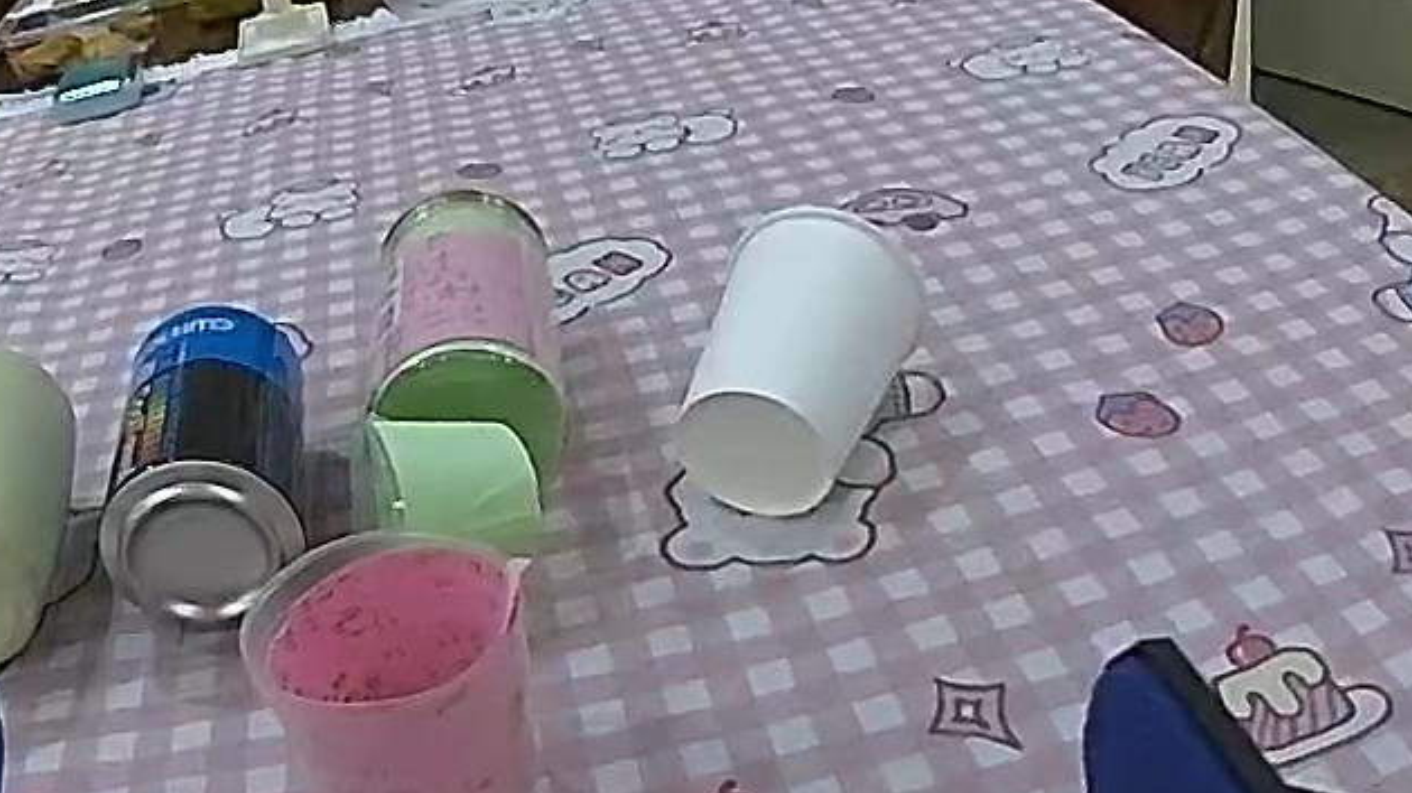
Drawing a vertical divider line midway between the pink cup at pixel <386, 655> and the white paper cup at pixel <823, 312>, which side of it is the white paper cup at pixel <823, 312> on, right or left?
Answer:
right
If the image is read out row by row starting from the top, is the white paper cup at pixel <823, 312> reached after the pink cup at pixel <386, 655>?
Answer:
no
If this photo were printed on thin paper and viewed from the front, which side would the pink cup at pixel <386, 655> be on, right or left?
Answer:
left
